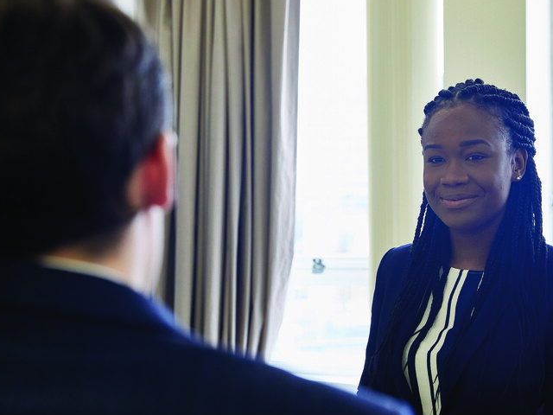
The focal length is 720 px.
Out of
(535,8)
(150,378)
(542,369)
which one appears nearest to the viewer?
(150,378)

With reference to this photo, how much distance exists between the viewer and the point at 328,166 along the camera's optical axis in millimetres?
3196

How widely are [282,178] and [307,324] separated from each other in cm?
73

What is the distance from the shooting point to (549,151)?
291cm

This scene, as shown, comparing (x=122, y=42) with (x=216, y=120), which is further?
(x=216, y=120)

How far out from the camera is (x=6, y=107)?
1.36 ft

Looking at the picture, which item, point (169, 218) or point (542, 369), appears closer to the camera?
point (542, 369)

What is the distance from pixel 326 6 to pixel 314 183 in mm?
783

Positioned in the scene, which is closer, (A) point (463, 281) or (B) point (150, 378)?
(B) point (150, 378)

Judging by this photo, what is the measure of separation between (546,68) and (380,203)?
86 centimetres

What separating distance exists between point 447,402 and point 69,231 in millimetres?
1161

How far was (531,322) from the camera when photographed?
1424mm

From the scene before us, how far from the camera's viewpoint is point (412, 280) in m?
1.63

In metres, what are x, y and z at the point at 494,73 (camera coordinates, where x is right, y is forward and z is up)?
(0.75, 2.58, 0.46)

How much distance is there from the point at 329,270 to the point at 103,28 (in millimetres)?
2764

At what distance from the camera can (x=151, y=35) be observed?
481 millimetres

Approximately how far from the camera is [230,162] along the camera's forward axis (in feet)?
9.47

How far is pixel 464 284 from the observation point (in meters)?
1.57

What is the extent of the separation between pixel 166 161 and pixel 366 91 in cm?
248

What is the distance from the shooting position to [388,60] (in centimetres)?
273

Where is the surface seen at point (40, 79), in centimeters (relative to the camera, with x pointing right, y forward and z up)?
(-14, 42, 8)

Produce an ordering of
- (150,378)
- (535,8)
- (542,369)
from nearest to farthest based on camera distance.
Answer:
(150,378) < (542,369) < (535,8)

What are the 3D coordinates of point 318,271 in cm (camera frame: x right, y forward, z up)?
(18, 316, -28)
